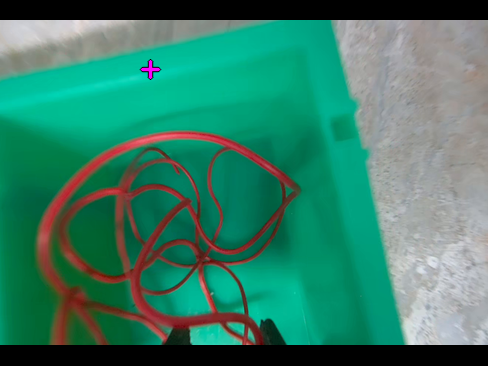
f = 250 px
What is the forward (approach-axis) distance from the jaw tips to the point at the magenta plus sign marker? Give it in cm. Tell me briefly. 2.3 cm ahead.
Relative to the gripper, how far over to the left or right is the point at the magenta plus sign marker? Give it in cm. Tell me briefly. 2.1 cm left, approximately.
